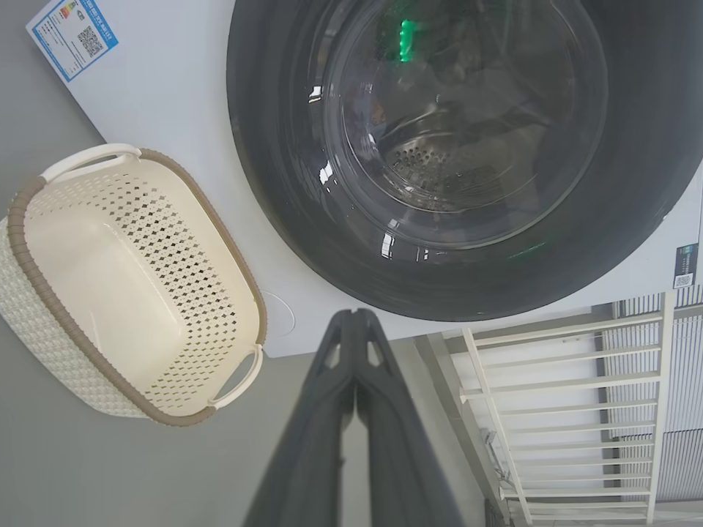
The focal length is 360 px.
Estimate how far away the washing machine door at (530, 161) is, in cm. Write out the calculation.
Physical span ≈ 45.8 cm
Edges: (240, 161), (701, 161)
Span in the image = 701 - 240 = 461 px
Distance from the camera = focal length × physical span / span in the image = 360 × 45.8 / 461 = 35.8 cm
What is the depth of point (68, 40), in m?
0.399
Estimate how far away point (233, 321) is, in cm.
50.8
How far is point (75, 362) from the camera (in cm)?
29.5
